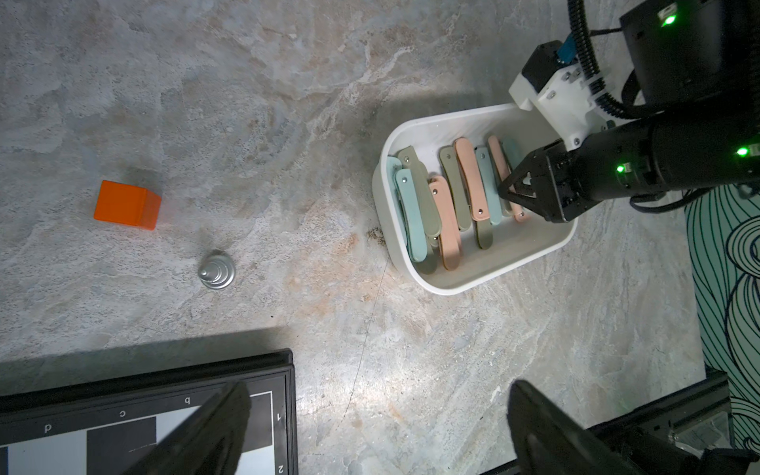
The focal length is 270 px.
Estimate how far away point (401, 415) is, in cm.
29.7
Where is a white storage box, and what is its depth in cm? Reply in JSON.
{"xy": [523, 241], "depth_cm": 33.6}
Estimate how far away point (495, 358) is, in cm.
34.5
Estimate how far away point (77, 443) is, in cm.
17.8
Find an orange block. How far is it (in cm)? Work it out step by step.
Pixel: (128, 205)
Opposite edges: (124, 224), (131, 185)
Size in pixels = √((131 - 124)² + (224 - 185)²) = 40 px
Real size ≈ 2.9 cm
Distance = focal length · real size / size in pixels = 270 · 2.9 / 40 = 19.6 cm
